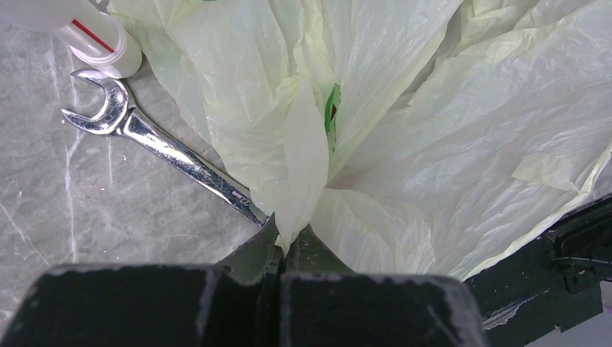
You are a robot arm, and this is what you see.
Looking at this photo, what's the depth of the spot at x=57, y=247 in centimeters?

23.9 centimetres.

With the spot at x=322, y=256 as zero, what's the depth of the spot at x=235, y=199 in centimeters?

17.9 centimetres.

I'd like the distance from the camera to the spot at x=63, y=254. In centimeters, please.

24.0 centimetres.

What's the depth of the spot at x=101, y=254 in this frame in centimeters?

24.7 centimetres.

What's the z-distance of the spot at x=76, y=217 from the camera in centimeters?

24.0 centimetres.

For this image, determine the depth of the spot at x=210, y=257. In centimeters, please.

26.6 centimetres.

